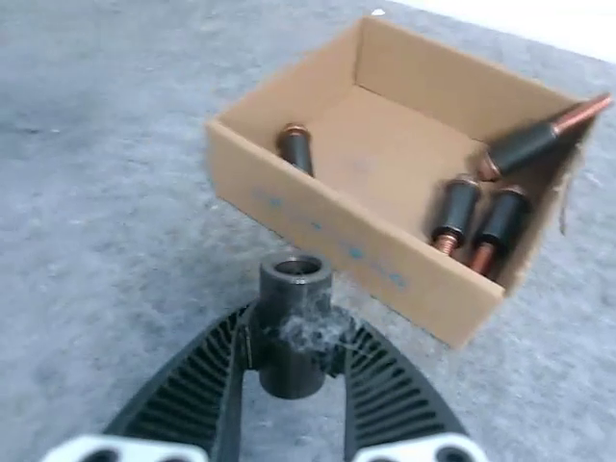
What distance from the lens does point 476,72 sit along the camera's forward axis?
0.26 metres

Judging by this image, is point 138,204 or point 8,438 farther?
point 138,204

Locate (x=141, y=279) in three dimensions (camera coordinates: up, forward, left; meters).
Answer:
(-0.024, 0.214, 0.087)

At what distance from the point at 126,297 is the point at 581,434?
210 mm

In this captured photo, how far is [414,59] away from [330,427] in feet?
0.74

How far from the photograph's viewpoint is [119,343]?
0.19m

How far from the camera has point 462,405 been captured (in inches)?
7.34

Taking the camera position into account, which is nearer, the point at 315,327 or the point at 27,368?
the point at 315,327

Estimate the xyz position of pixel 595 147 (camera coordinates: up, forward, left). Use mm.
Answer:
(57, 299, -190)

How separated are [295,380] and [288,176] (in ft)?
0.34

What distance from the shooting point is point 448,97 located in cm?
28.4

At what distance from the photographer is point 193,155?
270 millimetres

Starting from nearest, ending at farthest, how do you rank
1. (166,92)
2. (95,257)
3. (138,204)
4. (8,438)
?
1. (8,438)
2. (95,257)
3. (138,204)
4. (166,92)

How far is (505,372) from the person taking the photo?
19.7 cm

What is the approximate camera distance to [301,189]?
7.64 inches

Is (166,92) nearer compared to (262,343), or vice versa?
(262,343)

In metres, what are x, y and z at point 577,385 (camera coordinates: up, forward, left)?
(-0.069, 0.195, -0.116)

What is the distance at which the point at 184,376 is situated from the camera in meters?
0.09

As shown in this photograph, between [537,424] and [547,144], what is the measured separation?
0.15 m

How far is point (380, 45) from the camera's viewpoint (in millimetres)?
289

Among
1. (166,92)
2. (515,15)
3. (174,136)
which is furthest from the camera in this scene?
(515,15)

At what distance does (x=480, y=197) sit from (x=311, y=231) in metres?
0.11

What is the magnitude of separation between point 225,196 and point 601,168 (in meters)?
0.24
